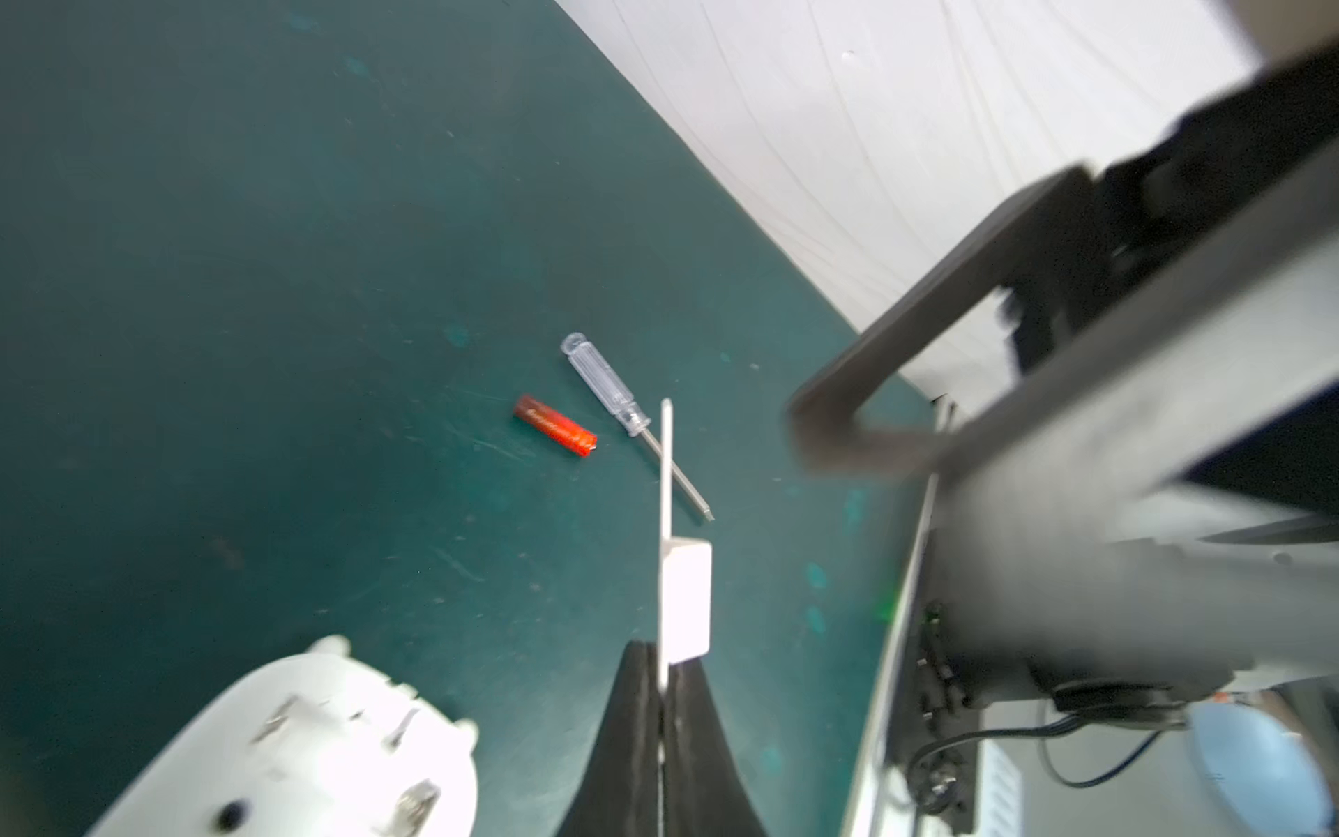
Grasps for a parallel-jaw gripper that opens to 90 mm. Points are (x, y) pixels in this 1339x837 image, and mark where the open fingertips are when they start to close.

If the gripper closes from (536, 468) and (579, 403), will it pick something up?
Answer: Yes

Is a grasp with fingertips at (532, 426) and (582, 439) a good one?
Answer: No

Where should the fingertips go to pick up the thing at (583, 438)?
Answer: [[540, 453], [565, 408]]

